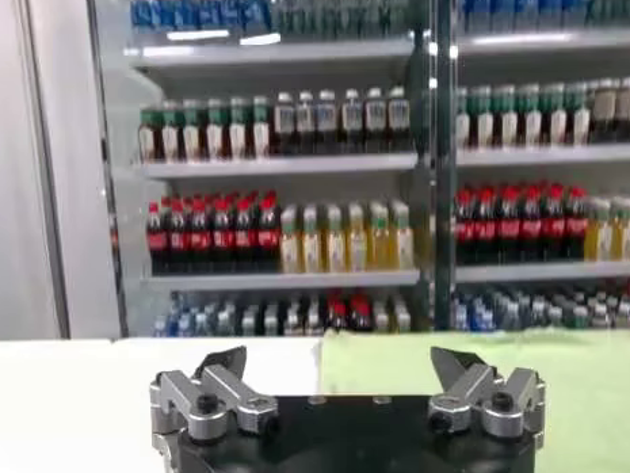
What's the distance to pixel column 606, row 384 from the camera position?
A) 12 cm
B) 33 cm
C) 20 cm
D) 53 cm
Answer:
D) 53 cm
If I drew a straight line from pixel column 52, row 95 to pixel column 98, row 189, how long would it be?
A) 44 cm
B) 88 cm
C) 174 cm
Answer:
A) 44 cm
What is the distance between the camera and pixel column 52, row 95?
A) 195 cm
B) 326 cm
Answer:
A) 195 cm
